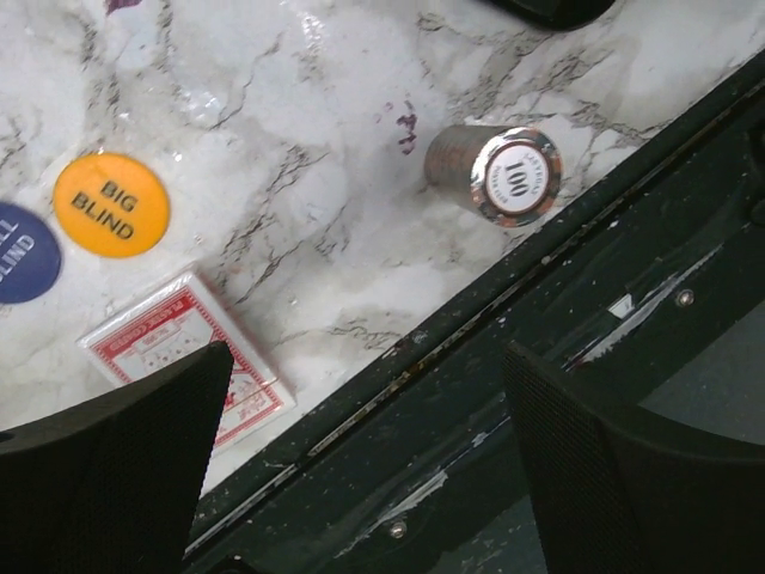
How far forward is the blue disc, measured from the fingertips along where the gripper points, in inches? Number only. 2.8
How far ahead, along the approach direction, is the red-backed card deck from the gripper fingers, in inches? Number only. 2.1
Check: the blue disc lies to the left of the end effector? Yes.
